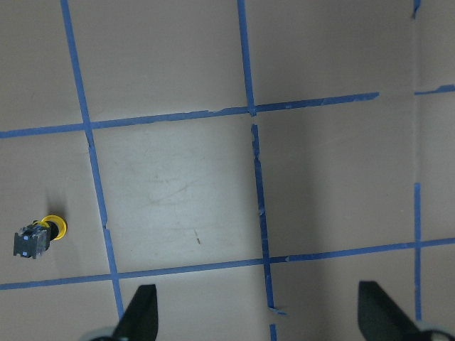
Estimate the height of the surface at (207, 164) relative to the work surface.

Its height is 0.0 cm.

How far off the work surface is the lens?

The camera is at 48.9 cm.

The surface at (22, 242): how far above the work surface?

Its height is 7.8 cm.

